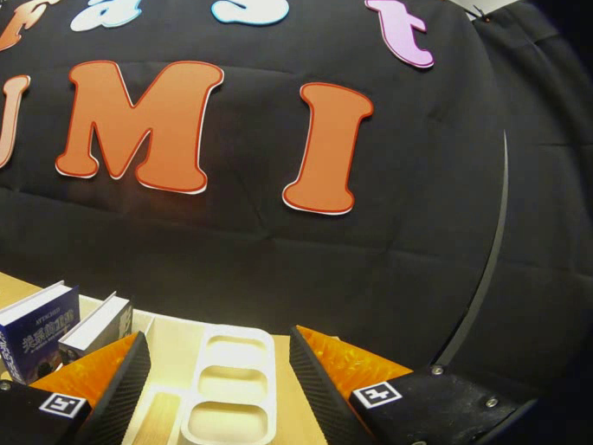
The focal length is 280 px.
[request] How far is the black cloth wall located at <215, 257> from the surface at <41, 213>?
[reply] 0.462m
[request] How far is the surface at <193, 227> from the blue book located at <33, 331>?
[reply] 0.402m
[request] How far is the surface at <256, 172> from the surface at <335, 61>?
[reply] 0.342m
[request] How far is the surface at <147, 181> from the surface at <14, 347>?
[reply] 0.440m
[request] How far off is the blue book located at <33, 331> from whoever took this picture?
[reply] 0.186m
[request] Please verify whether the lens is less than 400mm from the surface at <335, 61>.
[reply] Nope
